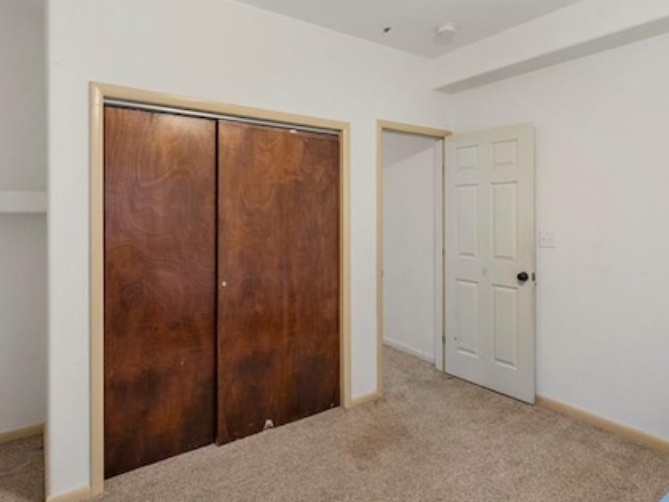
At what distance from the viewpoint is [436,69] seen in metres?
3.39

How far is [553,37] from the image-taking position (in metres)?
2.64

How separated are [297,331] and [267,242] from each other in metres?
0.65

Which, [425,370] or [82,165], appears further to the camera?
[425,370]

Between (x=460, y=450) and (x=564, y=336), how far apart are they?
1122mm

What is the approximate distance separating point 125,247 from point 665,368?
311 centimetres

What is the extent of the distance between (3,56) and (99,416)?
84.1 inches

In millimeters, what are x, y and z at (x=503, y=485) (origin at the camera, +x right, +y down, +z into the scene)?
(845, 1162, 2213)

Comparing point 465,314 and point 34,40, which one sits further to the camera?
point 465,314

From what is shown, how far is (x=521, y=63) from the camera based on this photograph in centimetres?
285

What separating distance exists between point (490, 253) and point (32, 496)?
3.15 meters

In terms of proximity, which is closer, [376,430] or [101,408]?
[101,408]

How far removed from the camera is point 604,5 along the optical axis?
7.87ft

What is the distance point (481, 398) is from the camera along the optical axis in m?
3.23

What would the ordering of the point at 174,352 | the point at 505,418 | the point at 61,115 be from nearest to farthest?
1. the point at 61,115
2. the point at 174,352
3. the point at 505,418

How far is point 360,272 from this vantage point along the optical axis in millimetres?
3098

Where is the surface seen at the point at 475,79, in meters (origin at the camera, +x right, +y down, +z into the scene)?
(1.07, -1.32, 3.19)

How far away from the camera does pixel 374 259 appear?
3.16m

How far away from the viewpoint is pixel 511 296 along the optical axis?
3.21 m

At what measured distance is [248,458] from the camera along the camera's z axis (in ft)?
8.01

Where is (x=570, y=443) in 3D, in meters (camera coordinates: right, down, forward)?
(1.39, 1.13, 2.60)

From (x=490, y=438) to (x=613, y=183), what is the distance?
5.78 ft

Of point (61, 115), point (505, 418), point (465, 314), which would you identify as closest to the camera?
point (61, 115)
